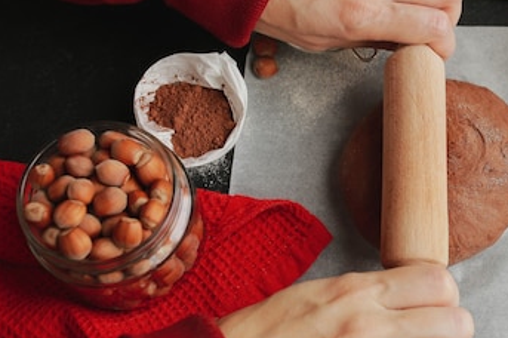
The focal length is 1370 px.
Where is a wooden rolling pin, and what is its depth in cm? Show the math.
Pixel: (415, 160)
Endpoints: (412, 261), (415, 45)
Span in pixels = sqrt((415 - 412)**2 + (261 - 45)**2) = 216 px
Actual span ~ 11.2 cm
Distance = focal length * actual span / span in pixels = 1370 * 11.2 / 216 = 71.0 cm
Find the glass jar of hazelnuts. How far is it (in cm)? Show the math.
Pixel: (110, 214)
Endpoints: (51, 143), (171, 288)
Span in pixels = sqrt((171 - 51)**2 + (288 - 143)**2) = 188 px
Actual span ~ 9.1 cm
Distance = focal length * actual span / span in pixels = 1370 * 9.1 / 188 = 66.3 cm
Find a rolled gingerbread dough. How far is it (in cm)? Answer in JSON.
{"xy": [470, 169], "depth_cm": 75.2}
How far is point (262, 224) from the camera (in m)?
0.74
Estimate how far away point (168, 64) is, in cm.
76.9
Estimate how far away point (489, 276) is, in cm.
75.8
